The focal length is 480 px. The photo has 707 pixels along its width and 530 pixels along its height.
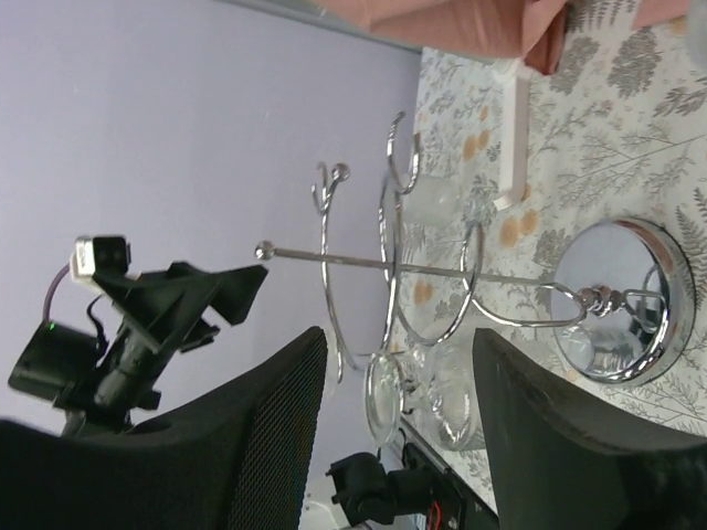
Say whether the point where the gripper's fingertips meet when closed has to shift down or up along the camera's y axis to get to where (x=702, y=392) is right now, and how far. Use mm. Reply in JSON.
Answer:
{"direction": "down", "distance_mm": 73}

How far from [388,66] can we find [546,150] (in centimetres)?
53.5

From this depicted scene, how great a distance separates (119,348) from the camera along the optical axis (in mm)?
531

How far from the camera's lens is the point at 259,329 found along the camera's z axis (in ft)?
3.06

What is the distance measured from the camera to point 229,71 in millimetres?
889

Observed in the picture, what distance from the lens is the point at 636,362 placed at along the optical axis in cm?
35.7

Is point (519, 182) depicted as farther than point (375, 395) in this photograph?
Yes

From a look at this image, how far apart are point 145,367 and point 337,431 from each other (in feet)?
1.80

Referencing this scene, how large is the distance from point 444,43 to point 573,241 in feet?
0.87

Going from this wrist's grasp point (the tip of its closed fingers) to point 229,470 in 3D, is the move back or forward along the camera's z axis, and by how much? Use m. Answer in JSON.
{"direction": "back", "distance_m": 0.081}

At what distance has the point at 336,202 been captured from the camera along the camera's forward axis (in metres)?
0.95

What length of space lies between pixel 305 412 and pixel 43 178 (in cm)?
89.0

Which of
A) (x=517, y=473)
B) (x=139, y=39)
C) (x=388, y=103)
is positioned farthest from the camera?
(x=388, y=103)

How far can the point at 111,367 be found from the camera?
53.9 centimetres

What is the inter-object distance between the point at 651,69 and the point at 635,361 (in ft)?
0.83

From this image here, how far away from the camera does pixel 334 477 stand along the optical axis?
670mm

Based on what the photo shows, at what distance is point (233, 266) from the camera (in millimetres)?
915

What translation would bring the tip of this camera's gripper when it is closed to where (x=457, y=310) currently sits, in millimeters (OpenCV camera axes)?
(139, 47, 541)

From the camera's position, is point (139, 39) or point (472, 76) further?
point (139, 39)

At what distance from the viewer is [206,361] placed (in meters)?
0.91

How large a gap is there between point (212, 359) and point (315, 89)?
21.41 inches

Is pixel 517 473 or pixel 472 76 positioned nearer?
pixel 517 473

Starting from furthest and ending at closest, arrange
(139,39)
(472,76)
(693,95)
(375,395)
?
1. (139,39)
2. (472,76)
3. (693,95)
4. (375,395)

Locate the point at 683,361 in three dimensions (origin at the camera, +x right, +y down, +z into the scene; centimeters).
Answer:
(25.0, 7.4, 33.6)

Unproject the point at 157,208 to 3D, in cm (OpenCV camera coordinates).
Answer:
(-34.1, -10.0, 87.7)

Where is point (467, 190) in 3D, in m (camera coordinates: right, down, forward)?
(0.169, -0.110, 0.693)

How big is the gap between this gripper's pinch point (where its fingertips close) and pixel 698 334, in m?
0.30
